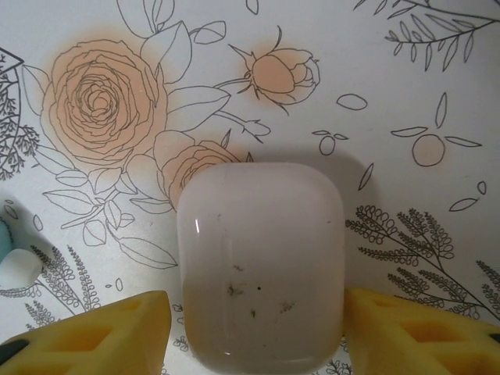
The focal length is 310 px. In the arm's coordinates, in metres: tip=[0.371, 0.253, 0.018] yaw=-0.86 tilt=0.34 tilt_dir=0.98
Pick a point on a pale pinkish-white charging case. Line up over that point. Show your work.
Pale pinkish-white charging case: at (261, 224)
Spot straight below the gripper: (256, 303)
Gap right in the image ≈ 0.002 m
Gap up in the image ≈ 0.027 m
Image right, in the arm's axes = (cos(yaw), sin(yaw)) = (cos(-0.86), sin(-0.86)) = (0.652, -0.758)
Image up, in the arm's axes = (-sin(yaw), cos(yaw)) = (0.758, 0.652)
Move = gap right × image right + gap up × image up = 0.002 × (0.652, -0.758) + 0.027 × (0.758, 0.652) = (0.022, 0.016) m
New position = tip + move = (0.371, 0.253) + (0.022, 0.016) = (0.393, 0.269) m
Length of the move = √(0.022² + 0.016²) = 0.027 m
Lined up to begin with (within 0.02 m)? 0.027 ≥ 0.02, so no
